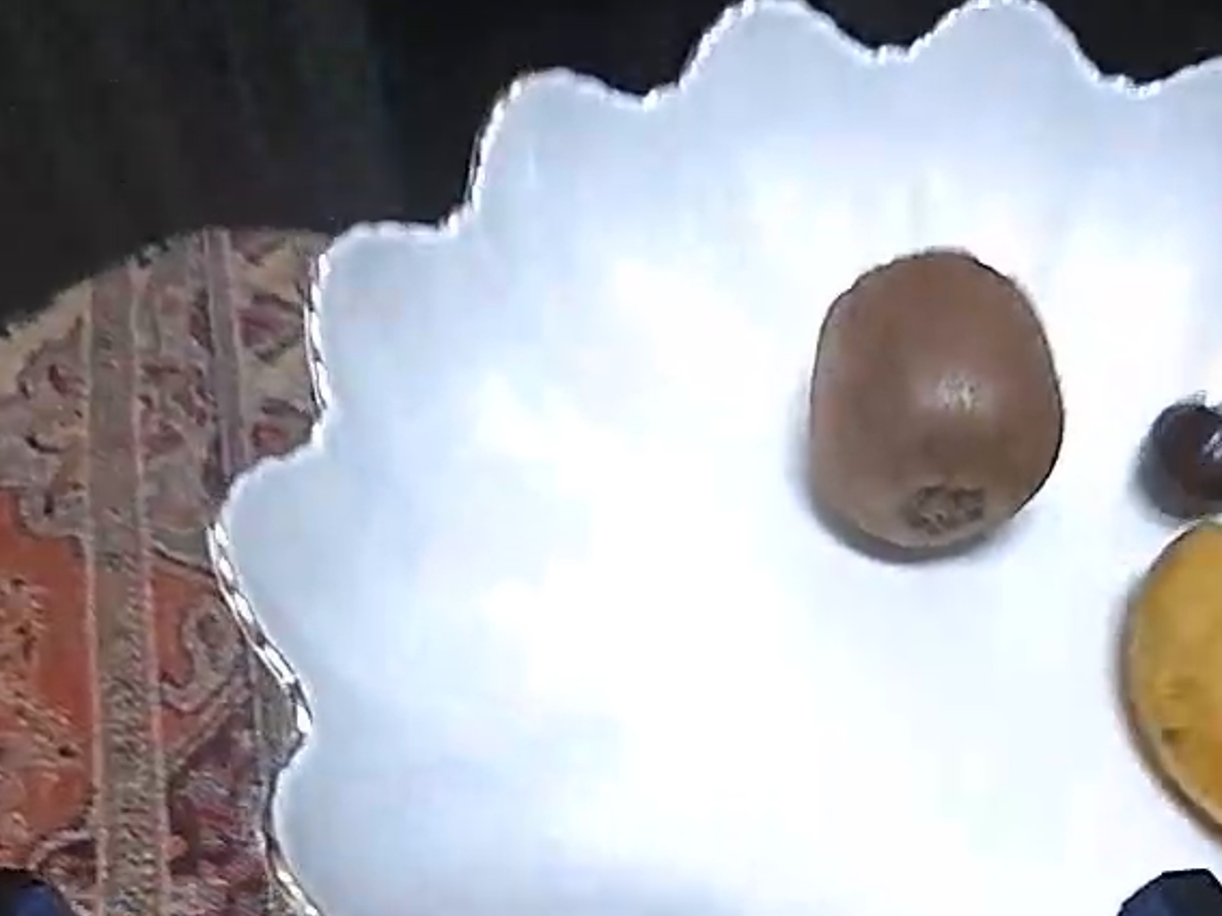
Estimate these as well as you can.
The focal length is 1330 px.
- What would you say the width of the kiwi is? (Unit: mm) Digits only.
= 52
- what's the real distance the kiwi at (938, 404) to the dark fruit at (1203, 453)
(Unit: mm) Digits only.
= 70
